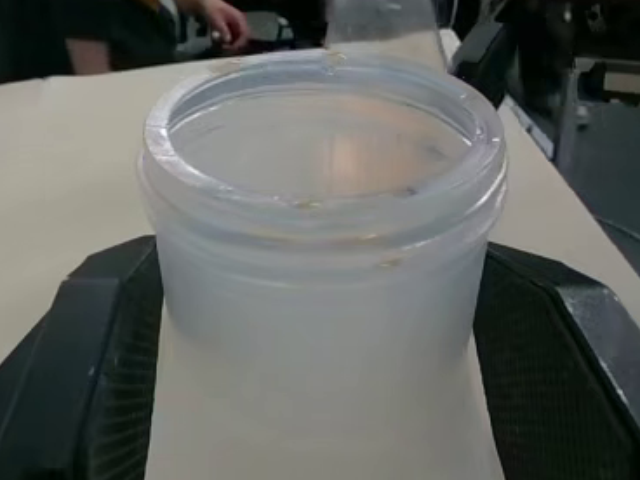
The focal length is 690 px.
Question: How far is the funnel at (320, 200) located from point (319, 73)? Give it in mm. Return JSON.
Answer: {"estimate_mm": 46}

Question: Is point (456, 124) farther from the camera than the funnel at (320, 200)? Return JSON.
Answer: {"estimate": true}

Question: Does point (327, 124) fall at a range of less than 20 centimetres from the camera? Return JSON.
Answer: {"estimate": true}

